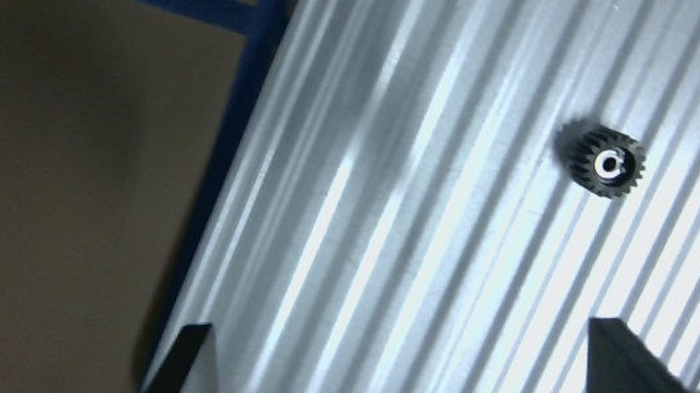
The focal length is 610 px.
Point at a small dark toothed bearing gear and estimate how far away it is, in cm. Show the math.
Pixel: (605, 161)
Edges: (591, 189), (619, 133)
Apparent size = sqrt((619 - 591)^2 + (189 - 133)^2) = 63 px
Physical size ≈ 2.0 cm
Depth = focal length * physical size / apparent size = 610 * 2.0 / 63 = 19.4 cm
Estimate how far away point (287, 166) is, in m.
0.204
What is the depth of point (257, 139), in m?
0.201
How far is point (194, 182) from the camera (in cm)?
20.7
